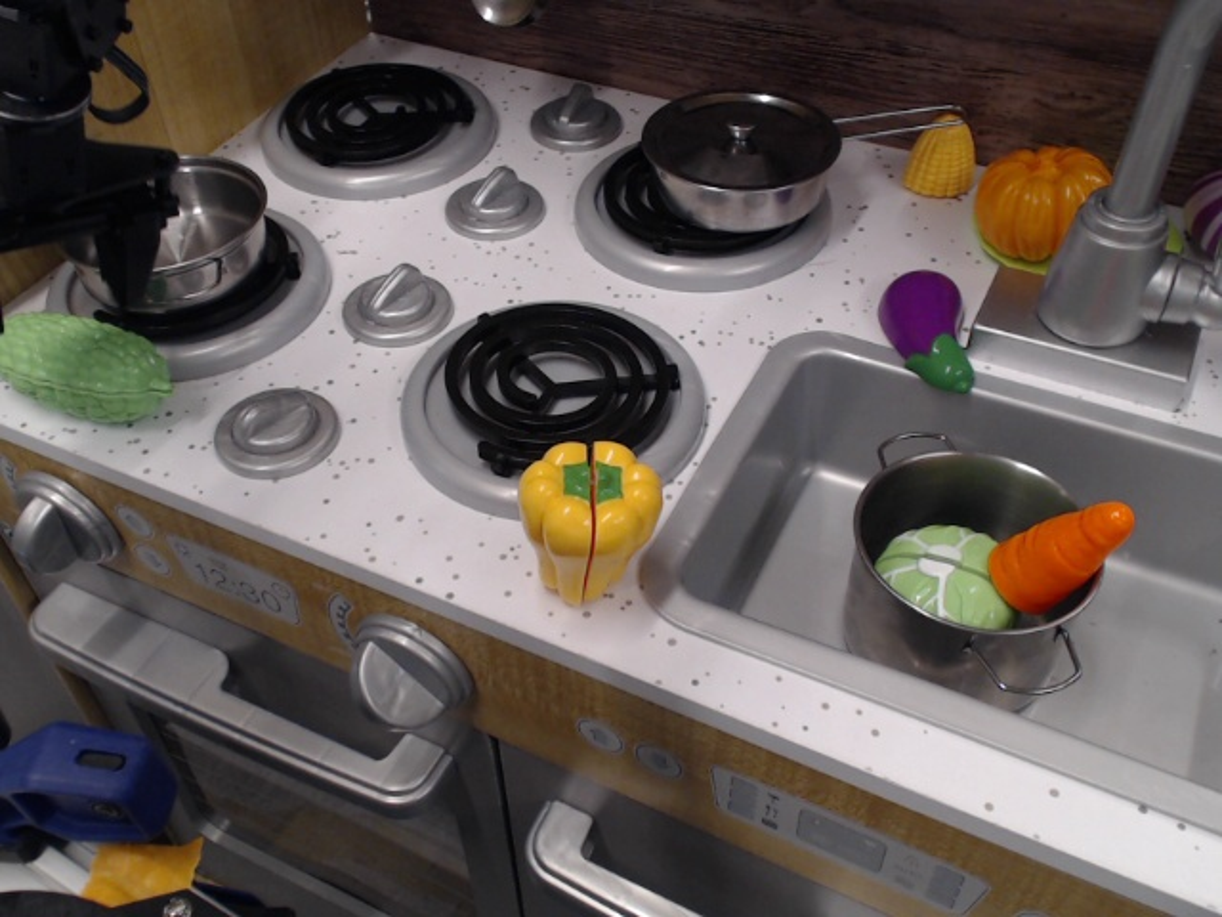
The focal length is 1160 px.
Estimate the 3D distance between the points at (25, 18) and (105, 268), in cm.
14.3
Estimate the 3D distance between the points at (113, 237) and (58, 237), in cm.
2.3
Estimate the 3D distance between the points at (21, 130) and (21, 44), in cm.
3.4
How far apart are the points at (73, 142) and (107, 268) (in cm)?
8.6
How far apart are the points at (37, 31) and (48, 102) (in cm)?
2.7
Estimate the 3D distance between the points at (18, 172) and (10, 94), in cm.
3.1
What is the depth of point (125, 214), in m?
0.439
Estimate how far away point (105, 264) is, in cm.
47.4
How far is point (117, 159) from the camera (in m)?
0.430
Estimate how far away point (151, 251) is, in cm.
45.1
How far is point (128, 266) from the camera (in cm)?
45.1
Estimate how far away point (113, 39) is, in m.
0.383
